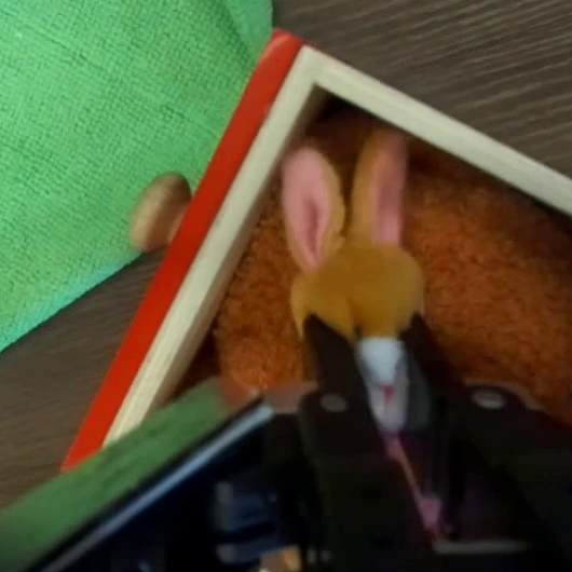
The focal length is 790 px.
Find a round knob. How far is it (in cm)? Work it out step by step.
Position in the image: (162, 203)
Edges: (140, 249), (177, 174)
Size in the image = sqrt((177 - 140)**2 + (249 - 174)**2) = 84 px
True size ~ 2.5 cm
Depth = focal length * true size / size in the image = 790 * 2.5 / 84 = 23.5 cm
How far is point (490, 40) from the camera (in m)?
0.234
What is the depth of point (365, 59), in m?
0.241
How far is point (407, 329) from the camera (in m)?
0.160
